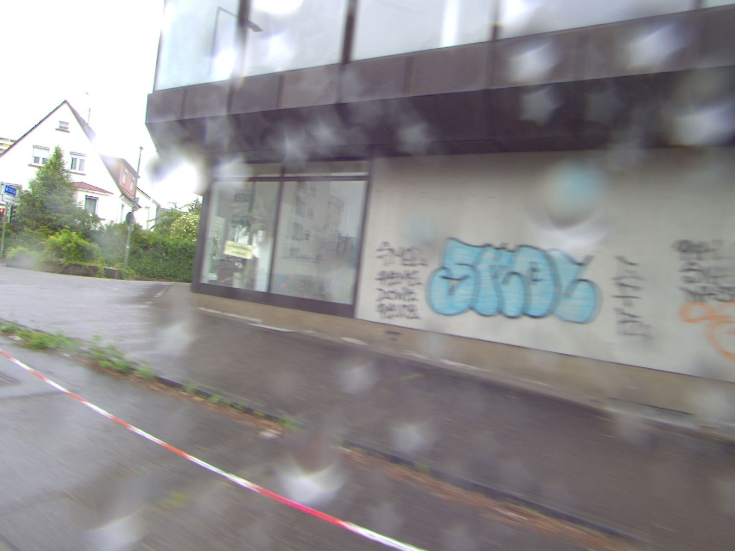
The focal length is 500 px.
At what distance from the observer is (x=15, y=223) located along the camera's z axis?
3266 cm

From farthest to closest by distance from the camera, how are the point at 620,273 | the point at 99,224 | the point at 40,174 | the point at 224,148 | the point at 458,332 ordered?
the point at 99,224 → the point at 40,174 → the point at 224,148 → the point at 458,332 → the point at 620,273

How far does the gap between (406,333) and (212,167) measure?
611cm

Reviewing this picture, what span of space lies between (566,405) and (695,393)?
66.9 inches

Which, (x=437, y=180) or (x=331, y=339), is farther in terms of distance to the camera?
(x=331, y=339)

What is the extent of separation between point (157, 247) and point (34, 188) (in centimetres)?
833

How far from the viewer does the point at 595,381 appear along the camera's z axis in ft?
23.2

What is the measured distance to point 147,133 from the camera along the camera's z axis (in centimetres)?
1134

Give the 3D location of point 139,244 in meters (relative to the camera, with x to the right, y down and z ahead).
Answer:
(-15.60, -2.00, 34.34)

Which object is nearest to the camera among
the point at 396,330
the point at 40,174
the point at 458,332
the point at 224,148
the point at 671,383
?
the point at 671,383

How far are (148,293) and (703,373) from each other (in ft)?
41.7

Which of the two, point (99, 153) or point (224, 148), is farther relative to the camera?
point (99, 153)

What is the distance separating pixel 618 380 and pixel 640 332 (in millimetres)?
710

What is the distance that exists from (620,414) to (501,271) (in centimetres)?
263

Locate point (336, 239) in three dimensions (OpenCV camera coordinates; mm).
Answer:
(-697, -757, 11096)

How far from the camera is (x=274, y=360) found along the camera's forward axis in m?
7.07

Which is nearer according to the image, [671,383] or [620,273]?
[671,383]

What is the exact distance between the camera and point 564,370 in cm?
726

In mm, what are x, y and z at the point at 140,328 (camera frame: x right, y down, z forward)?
(-3784, 853, 8328)

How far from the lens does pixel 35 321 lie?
7.91 metres

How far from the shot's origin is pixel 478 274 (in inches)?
321

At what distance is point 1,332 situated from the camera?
24.2ft

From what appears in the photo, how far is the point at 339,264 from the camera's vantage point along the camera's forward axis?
1149 cm
